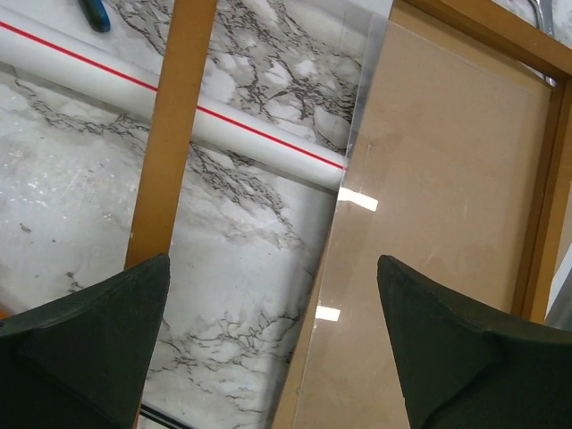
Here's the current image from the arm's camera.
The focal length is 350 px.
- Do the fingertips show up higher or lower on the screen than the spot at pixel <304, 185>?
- lower
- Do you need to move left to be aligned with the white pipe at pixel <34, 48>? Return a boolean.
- true
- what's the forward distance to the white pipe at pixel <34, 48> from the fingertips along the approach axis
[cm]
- 8.8 cm
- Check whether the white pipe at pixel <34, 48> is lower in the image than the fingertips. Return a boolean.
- false
